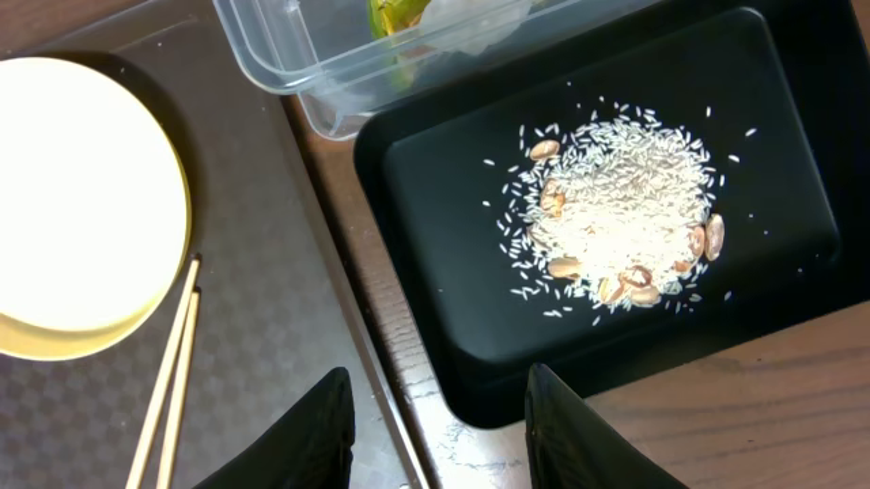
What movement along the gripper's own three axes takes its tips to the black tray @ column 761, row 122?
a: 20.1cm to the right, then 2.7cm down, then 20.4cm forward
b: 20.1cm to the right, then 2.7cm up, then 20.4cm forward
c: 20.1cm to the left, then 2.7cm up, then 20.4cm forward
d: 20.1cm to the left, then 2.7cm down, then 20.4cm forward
b
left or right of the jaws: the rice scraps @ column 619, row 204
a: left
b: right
b
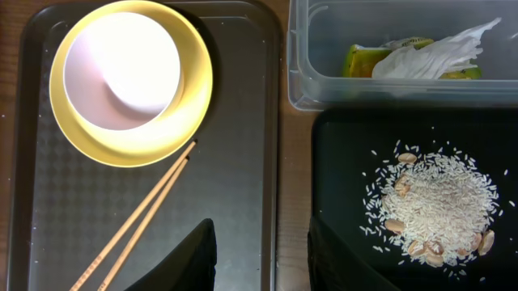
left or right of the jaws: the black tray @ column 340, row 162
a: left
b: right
b
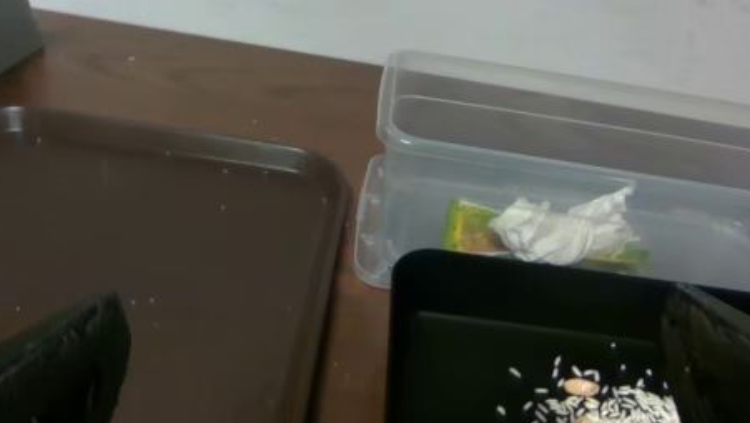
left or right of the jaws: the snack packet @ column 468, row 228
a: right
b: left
a
